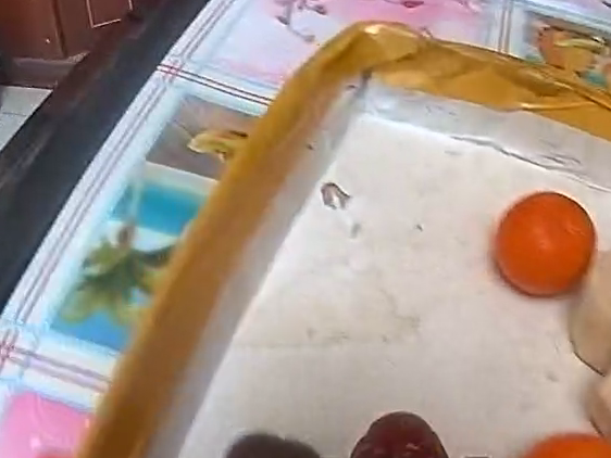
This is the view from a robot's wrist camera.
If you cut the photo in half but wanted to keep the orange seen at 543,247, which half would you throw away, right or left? left
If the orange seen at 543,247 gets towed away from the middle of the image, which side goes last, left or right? left
